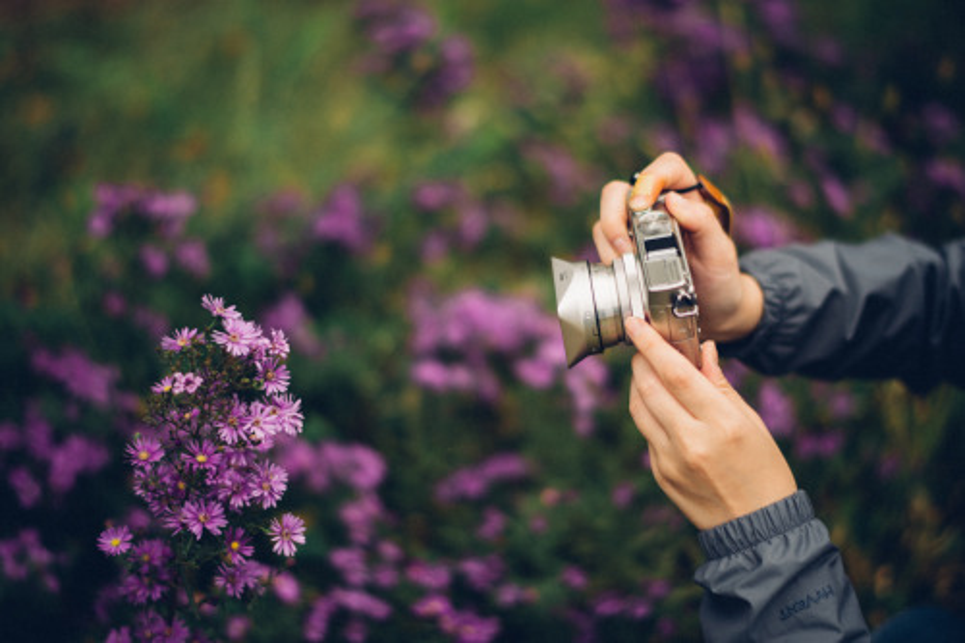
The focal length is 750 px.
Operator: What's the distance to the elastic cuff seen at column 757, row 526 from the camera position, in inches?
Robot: 22.4
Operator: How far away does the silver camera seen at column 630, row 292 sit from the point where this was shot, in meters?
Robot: 0.635
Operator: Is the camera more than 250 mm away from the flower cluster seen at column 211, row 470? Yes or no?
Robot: Yes.
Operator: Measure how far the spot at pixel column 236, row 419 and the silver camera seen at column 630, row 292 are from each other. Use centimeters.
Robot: 33.1
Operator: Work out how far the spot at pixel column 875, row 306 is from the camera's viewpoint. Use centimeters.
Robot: 80.0
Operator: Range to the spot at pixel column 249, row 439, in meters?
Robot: 0.546
